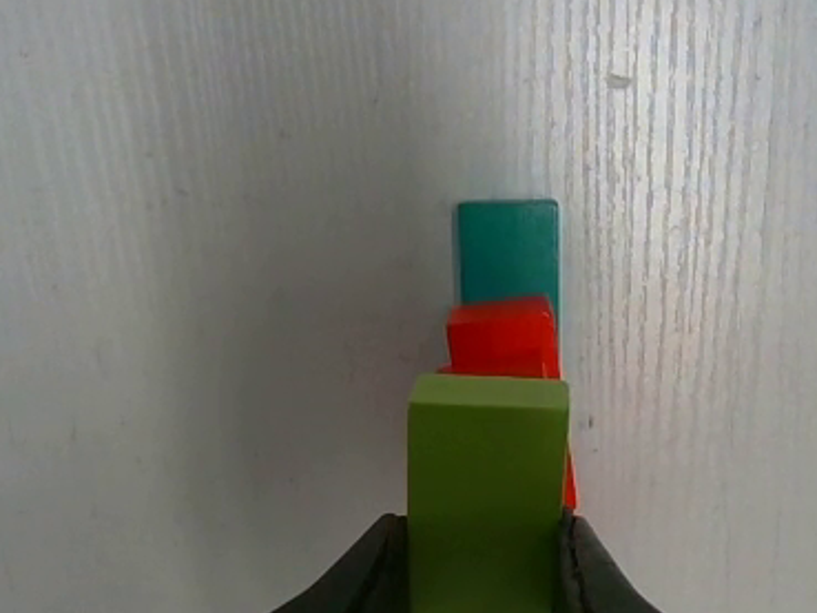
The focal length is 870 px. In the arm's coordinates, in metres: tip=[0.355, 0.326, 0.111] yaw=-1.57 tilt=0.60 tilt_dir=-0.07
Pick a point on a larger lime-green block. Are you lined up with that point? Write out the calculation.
Larger lime-green block: at (485, 434)
Where the gripper would land if it went straight down: (486, 534)
Offset right in the picture ≈ 0.000 m
Offset up in the picture ≈ 0.022 m
Picture right, in the arm's axes = (cos(yaw), sin(yaw)) = (cos(-1.57), sin(-1.57)) = (0.001, -1.000)
Picture up, in the arm's axes = (-sin(yaw), cos(yaw)) = (1.000, 0.001)
Move = offset right × picture right + offset up × picture up = 0.000 × (0.001, -1.000) + 0.022 × (1.000, 0.001) = (0.022, 0.000) m
Goal = tip + move = (0.355, 0.326) + (0.022, 0.000) = (0.377, 0.326) m
Length of the move = √(0.022² + 0.000²) = 0.022 m
Lined up (within 0.02 m)? 0.022 ≥ 0.02, so no
